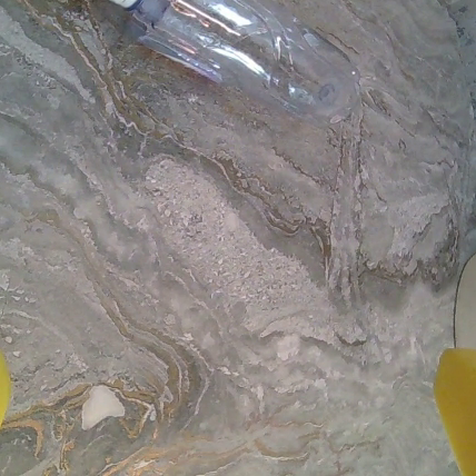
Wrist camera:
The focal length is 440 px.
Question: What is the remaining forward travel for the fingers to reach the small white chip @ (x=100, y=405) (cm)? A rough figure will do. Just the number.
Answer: 7

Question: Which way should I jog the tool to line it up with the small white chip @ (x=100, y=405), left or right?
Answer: left

